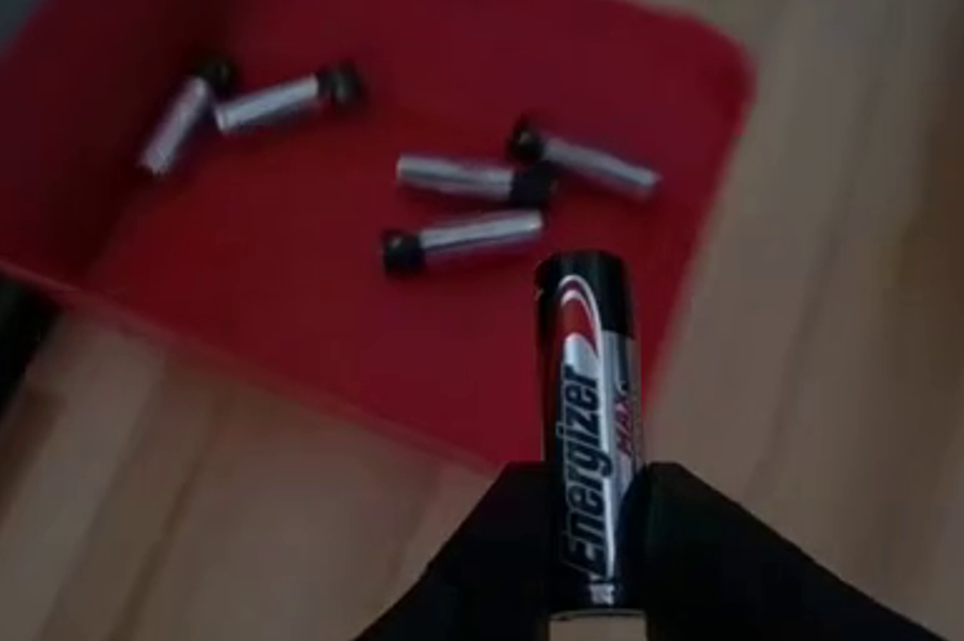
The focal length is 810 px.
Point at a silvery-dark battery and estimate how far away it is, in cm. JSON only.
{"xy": [589, 164], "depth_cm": 26.3}
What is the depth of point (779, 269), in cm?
26.0
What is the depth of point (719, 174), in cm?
26.8
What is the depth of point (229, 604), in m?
0.230
